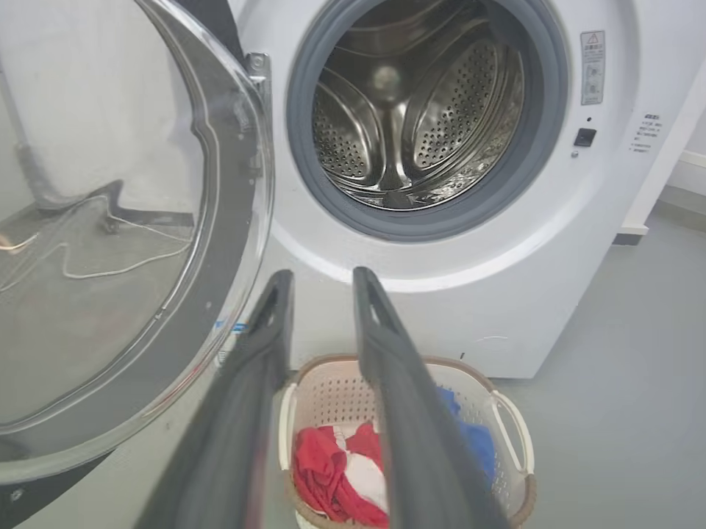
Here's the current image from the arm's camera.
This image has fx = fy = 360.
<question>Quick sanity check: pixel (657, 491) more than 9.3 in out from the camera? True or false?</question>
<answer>true</answer>
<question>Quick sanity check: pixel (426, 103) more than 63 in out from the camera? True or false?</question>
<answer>false</answer>
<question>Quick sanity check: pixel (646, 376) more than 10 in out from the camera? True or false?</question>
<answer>true</answer>
